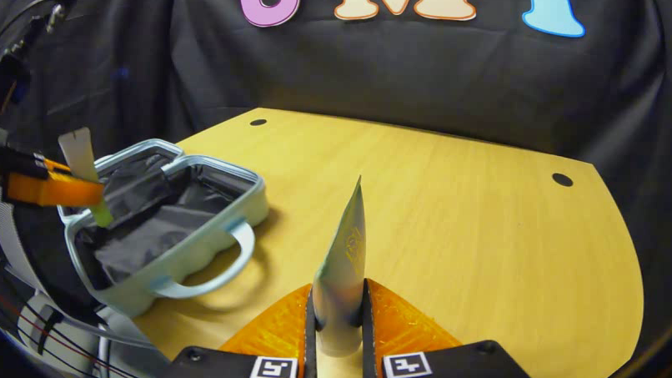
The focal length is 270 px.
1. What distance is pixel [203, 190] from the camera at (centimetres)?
Approx. 50.1 centimetres.
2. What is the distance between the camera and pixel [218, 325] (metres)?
Approx. 0.252 metres.
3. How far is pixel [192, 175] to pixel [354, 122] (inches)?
Approx. 19.1 inches.
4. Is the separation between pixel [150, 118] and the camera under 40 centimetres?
No.
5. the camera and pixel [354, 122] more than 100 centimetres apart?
No.
